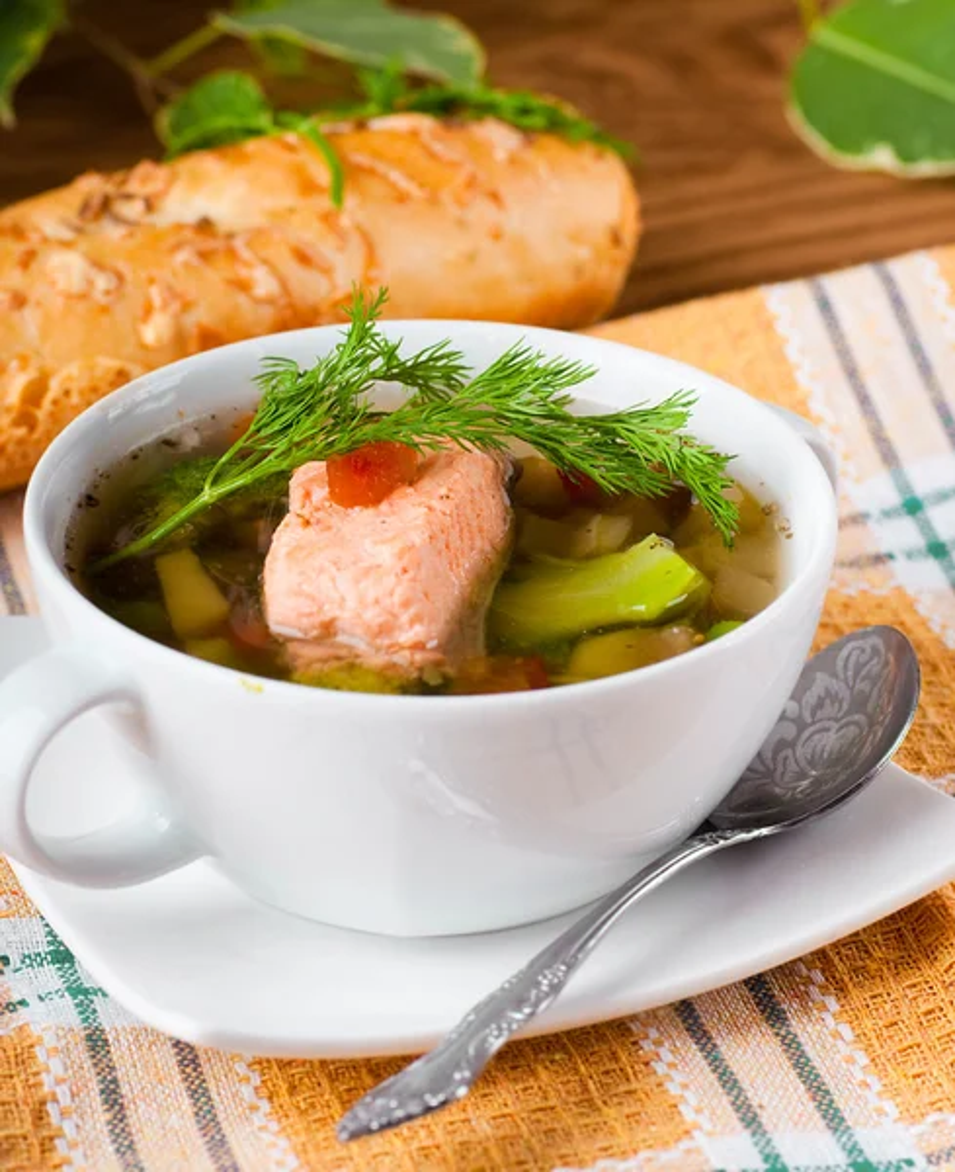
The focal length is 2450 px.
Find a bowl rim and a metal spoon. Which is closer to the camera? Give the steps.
Bowl rim: pixel (399, 700), depth ≈ 31.3 cm
Metal spoon: pixel (760, 803), depth ≈ 36.8 cm
Compare the depths: 31.3 < 36.8
Answer: bowl rim
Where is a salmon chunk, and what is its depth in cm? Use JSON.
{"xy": [391, 569], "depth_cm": 34.7}
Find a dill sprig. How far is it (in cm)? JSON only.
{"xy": [452, 418], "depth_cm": 37.3}
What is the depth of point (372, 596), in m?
0.346
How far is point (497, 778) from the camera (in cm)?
32.1
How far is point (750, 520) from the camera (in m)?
0.375
